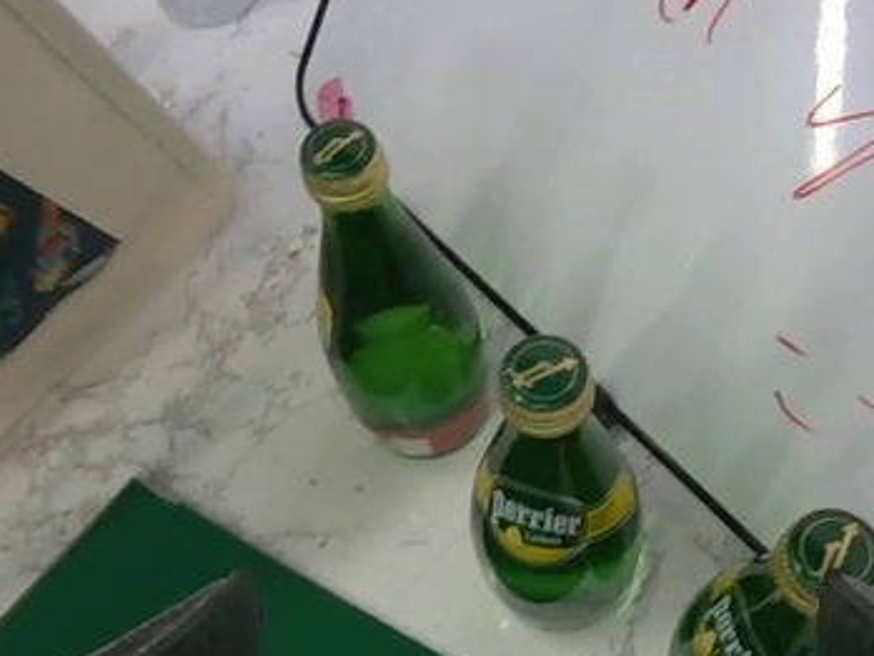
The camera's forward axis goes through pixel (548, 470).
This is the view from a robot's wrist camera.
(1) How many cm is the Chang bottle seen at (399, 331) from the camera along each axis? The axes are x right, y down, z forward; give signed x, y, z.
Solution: (-5.9, -5.4, 38.5)
